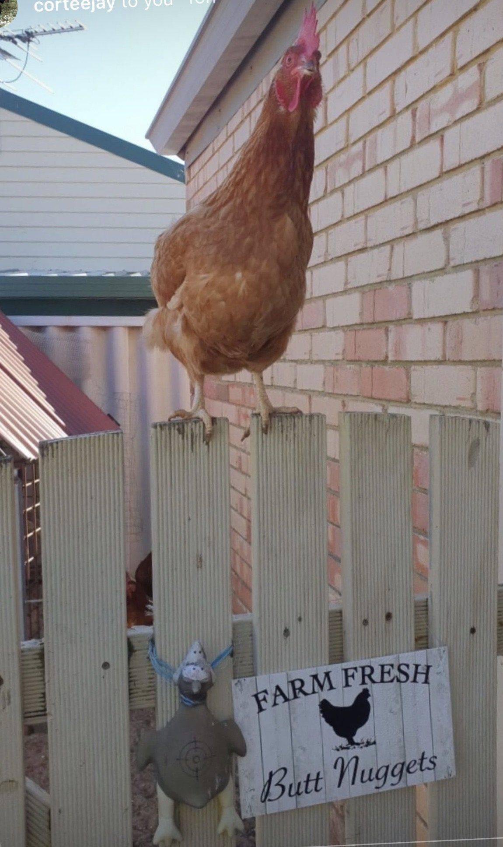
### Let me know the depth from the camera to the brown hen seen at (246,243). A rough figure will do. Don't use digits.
One hundred one centimetres.

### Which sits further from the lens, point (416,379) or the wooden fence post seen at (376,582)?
Point (416,379).

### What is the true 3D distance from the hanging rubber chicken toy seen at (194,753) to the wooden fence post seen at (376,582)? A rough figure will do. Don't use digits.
Twenty-eight centimetres.

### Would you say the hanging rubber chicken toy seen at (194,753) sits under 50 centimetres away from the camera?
No.

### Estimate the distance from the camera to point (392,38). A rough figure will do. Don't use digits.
One hundred fifty-seven centimetres.

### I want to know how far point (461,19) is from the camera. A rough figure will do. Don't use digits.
One hundred thirty-six centimetres.

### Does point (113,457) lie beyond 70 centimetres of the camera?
Yes.

